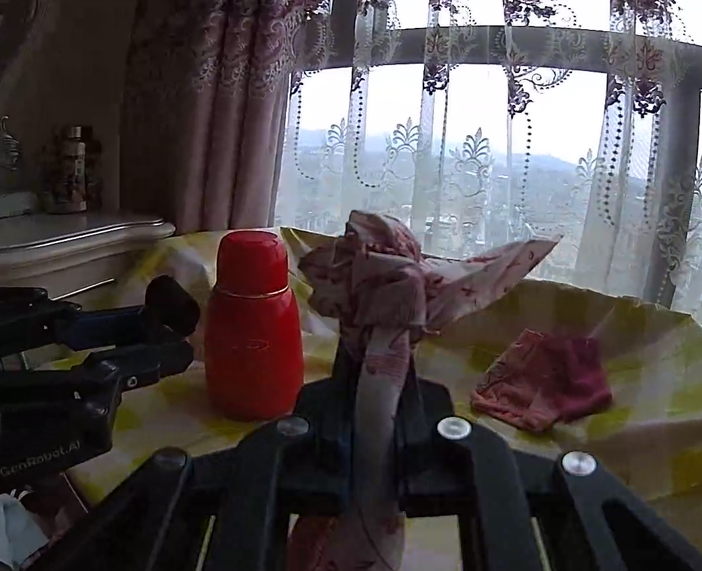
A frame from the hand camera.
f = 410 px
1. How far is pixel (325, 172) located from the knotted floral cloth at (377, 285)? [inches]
Roughly 30 inches.
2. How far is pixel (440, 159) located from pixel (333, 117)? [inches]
Roughly 10 inches.
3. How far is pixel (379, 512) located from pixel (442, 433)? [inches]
Roughly 1 inch.
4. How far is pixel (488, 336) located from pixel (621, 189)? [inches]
Roughly 13 inches.
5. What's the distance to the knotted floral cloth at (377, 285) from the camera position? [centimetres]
Depth: 11 centimetres.
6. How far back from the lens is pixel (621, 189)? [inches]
Pixel (621, 189) sits about 21 inches away.
